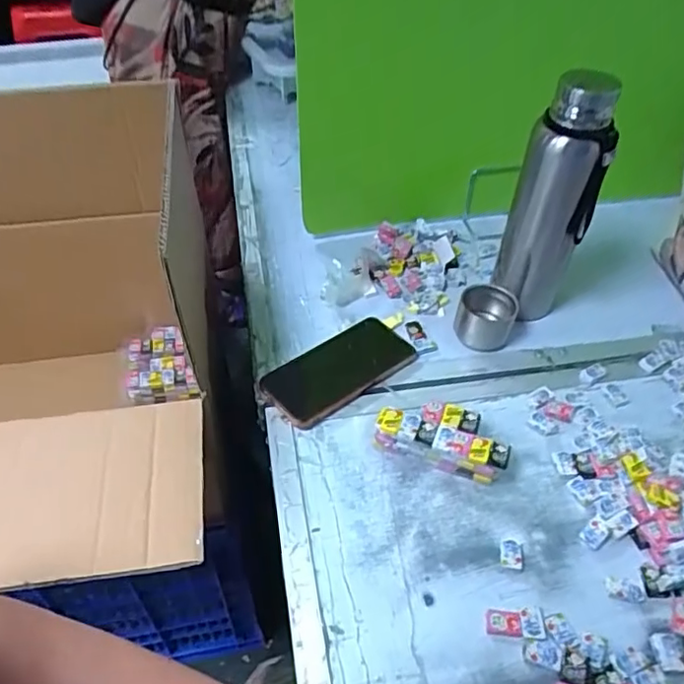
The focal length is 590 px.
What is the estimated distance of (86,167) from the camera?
0.69 metres

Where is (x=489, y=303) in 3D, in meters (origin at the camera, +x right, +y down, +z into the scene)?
(0.168, -0.044, 0.682)

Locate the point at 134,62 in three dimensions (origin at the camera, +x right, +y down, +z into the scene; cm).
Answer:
(-32.9, -44.2, 94.5)

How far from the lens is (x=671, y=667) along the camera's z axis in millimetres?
437

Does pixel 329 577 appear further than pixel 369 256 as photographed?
No

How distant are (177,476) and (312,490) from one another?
12.9 cm

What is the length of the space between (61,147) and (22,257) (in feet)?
0.73

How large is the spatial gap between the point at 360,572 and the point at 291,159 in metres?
0.67

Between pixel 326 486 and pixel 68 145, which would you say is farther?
pixel 68 145

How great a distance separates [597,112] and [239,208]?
0.49 metres

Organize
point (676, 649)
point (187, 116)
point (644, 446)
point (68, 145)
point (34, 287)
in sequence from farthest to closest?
1. point (187, 116)
2. point (34, 287)
3. point (68, 145)
4. point (644, 446)
5. point (676, 649)

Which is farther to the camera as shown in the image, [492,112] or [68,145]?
[492,112]

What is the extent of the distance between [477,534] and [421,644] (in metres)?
0.11

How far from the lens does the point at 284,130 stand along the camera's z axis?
1002 millimetres

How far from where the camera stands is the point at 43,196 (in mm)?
722

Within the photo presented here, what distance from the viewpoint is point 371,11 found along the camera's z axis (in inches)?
20.65

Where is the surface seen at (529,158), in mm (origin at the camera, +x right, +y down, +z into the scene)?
(185, -181, 599)

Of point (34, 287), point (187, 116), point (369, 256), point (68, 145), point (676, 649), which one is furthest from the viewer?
point (187, 116)

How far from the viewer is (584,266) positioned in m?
0.78

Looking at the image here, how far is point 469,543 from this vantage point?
513 mm

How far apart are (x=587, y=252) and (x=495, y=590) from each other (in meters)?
0.49

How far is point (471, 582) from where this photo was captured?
490 millimetres

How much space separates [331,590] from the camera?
18.92 inches
